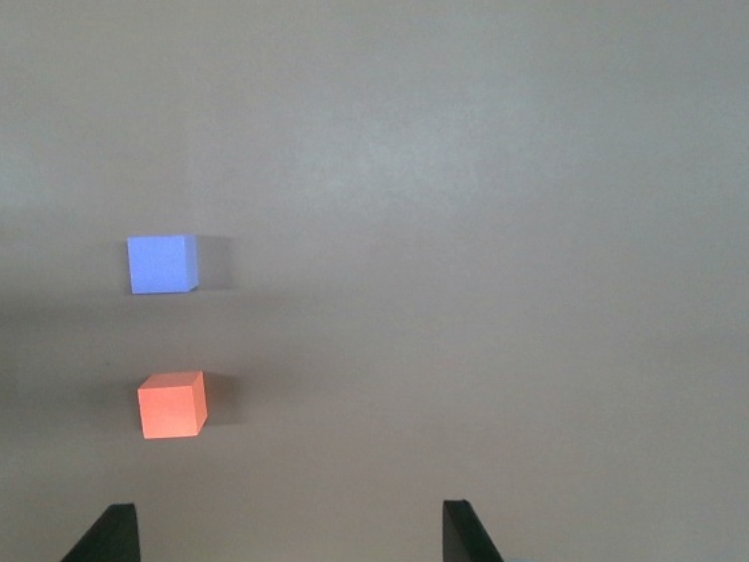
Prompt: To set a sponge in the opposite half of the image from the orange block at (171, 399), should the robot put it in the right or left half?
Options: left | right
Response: right

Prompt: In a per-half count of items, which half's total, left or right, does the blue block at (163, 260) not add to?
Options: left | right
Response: right

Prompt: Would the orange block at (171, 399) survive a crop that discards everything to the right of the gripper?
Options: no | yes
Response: yes

